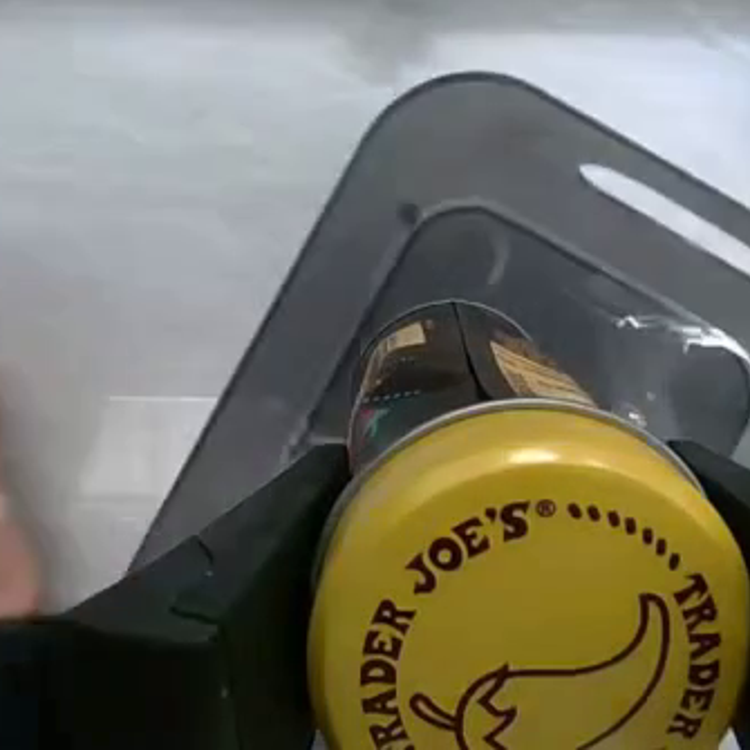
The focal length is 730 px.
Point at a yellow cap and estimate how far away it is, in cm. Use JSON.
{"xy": [533, 603], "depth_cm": 6.9}
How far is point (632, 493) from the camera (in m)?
0.069
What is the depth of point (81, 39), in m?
0.220
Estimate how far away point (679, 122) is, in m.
0.225
